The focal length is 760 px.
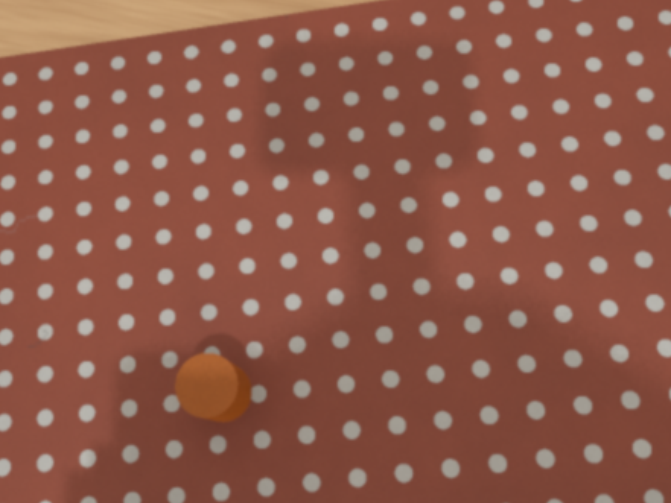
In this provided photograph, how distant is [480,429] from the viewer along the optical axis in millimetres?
194

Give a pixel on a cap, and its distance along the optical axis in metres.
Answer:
(213, 388), 0.178 metres

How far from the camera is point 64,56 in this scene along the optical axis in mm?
227

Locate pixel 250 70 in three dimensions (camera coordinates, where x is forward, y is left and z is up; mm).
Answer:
(223, 25, 54)

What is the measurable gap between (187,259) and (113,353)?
0.105 feet

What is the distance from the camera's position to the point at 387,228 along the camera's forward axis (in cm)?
20.8

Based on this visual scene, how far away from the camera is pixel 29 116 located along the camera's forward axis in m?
0.223

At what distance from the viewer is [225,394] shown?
17.7 centimetres

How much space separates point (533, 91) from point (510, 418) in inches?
3.54

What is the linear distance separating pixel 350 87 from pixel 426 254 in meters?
0.054

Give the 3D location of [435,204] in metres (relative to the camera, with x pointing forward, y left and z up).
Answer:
(0.209, -0.027, 0.013)

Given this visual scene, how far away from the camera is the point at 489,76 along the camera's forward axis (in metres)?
0.218

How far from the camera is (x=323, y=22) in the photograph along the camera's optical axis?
8.88 inches

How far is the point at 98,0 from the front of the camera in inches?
9.18
